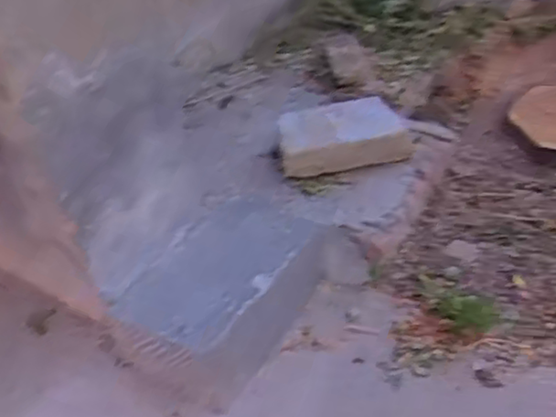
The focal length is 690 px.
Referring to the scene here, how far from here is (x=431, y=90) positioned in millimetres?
2054

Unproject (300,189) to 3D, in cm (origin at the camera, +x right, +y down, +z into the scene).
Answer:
(5.8, -4.8, 177.4)

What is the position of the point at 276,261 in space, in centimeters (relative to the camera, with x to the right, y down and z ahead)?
(-0.3, 12.3, 160.7)

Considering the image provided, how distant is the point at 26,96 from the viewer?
124.9cm

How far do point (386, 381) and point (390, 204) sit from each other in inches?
17.17

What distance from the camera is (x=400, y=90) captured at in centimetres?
200.2

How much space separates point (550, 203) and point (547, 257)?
0.576 ft

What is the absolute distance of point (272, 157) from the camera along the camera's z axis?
5.916ft

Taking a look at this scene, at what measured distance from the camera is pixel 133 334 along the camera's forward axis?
1501mm

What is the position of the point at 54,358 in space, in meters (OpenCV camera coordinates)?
(-0.545, 0.365, 1.676)

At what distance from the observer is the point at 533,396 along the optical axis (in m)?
1.463

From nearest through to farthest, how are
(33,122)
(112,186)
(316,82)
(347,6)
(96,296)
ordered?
(33,122)
(112,186)
(96,296)
(316,82)
(347,6)

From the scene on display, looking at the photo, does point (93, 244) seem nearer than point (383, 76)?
Yes

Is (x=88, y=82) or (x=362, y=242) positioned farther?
(x=362, y=242)

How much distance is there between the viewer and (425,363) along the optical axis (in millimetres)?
1552

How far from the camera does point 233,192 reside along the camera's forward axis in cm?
175.0

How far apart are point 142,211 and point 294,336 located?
18.07 inches

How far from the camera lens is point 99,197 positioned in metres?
1.454

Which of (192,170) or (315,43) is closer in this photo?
(192,170)

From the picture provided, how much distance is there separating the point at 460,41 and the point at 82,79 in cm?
120.1

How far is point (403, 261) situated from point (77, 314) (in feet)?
2.665

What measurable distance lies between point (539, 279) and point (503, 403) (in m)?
0.333

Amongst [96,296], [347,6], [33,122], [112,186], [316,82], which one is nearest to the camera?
[33,122]
